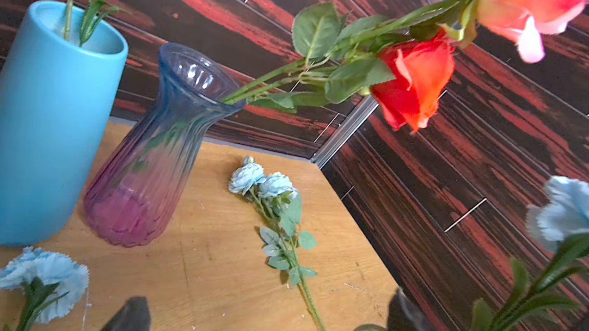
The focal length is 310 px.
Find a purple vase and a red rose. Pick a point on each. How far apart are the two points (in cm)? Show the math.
Purple vase: pixel (131, 198), depth ≈ 33.9 cm
Red rose: pixel (421, 62), depth ≈ 21.1 cm
Offset across the image ≈ 27.4 cm
Depth offset = 33.9 - 21.1 = 12.8 cm
Distance = √(offset across the image² + depth offset²) = √(27.4² + 12.8²) = 30.2 cm
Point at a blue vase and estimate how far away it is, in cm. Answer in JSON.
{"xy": [39, 138], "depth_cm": 25.0}
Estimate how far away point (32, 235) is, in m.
0.300
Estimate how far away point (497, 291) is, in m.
0.628
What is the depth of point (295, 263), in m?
0.520
